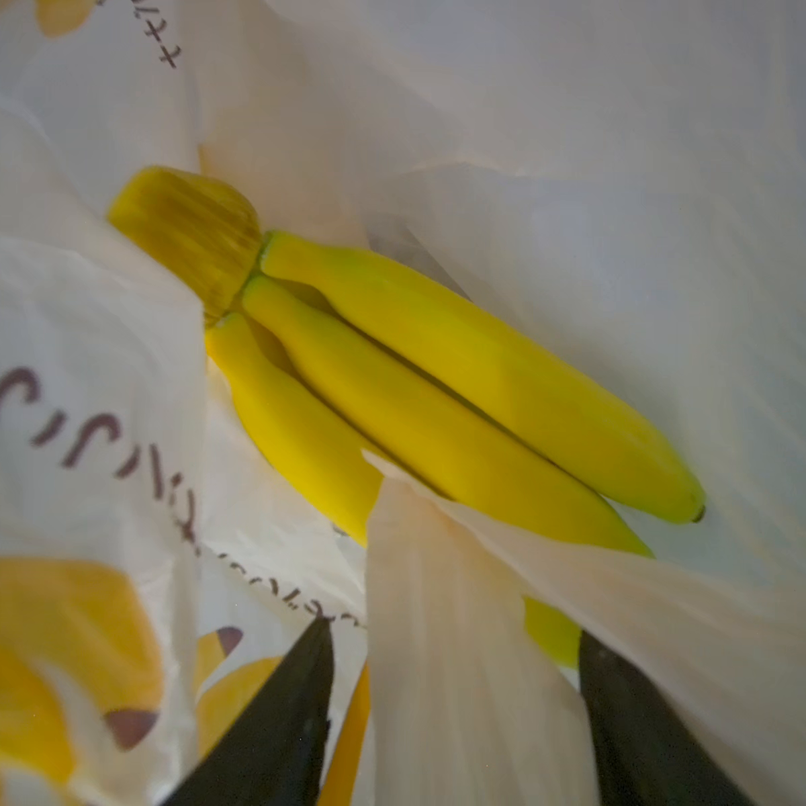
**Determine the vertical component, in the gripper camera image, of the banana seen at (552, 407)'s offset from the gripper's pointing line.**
up by 1.1 cm

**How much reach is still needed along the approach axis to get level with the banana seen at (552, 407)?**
8.1 cm

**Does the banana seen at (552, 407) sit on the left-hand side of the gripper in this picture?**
no

